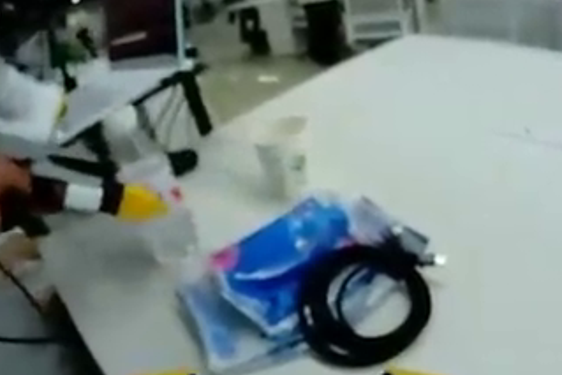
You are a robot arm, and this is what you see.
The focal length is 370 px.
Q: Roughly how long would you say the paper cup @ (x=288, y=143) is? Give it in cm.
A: 10 centimeters or so.
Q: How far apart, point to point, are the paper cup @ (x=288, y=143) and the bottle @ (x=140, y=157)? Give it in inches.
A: Roughly 6 inches.
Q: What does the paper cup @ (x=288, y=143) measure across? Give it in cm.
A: About 5 centimeters across.
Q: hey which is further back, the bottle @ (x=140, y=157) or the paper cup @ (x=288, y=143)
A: The paper cup is more distant.
